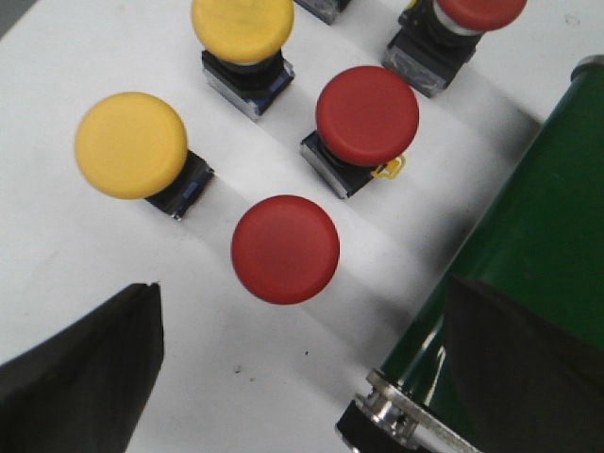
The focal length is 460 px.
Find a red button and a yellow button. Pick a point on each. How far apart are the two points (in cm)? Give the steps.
Red button: pixel (286, 243), depth ≈ 16.1 cm
Yellow button: pixel (130, 139), depth ≈ 16.0 cm
Difference across the image ≈ 6.5 cm
Depth difference = 16.1 − 16.0 = 0.1 cm
Distance = √(difference across the image² + depth difference²) = √(6.5² + 0.1²) = 6.5 cm
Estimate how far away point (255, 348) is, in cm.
22.8
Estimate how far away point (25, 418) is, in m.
0.061
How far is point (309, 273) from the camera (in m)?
0.160
